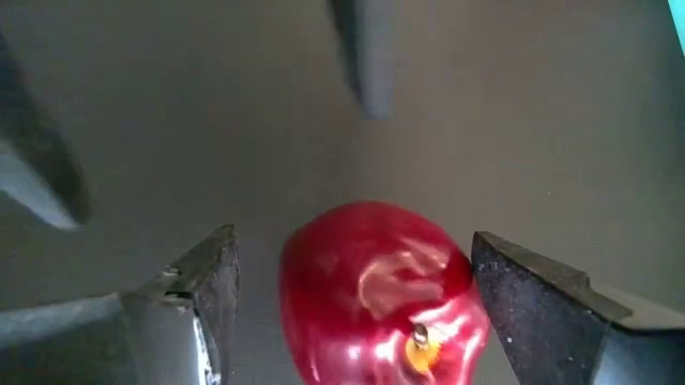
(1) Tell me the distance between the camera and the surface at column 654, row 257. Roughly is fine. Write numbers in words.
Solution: Eighteen centimetres.
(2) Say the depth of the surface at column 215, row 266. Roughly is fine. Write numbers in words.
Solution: Eight centimetres.
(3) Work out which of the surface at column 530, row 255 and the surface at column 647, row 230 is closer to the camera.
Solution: The surface at column 530, row 255.
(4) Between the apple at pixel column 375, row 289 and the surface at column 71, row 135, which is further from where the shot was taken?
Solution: The surface at column 71, row 135.
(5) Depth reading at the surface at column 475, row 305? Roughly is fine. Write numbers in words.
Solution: Ten centimetres.
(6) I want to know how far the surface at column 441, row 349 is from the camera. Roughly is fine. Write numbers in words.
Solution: Ten centimetres.
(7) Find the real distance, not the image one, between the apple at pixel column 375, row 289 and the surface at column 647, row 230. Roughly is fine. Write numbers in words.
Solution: Seventeen centimetres.
